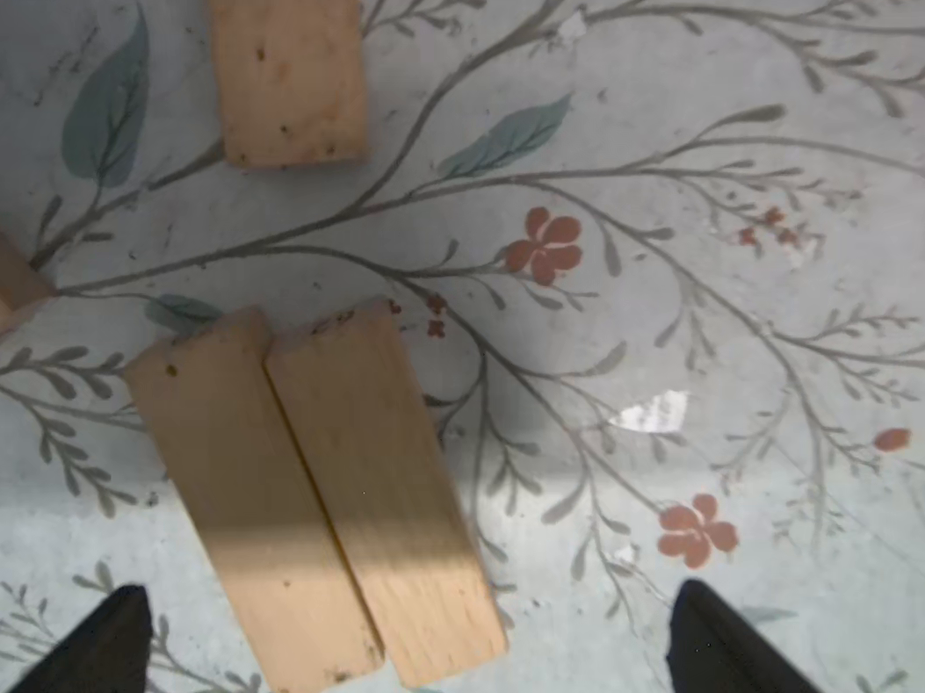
Prompt: Right or left — which way should the gripper go to line up with the plain tan block at (198, 384)?
Response: left

Prompt: Does forward motion of 14 millimeters put the gripper's fingertips on the near side of the point level with the plain tan block at (198, 384)? Yes or no?
Response: yes

Prompt: The gripper should steer clear of the plain tan block at (198, 384). Does that mean moving down or up in the image?
Response: down

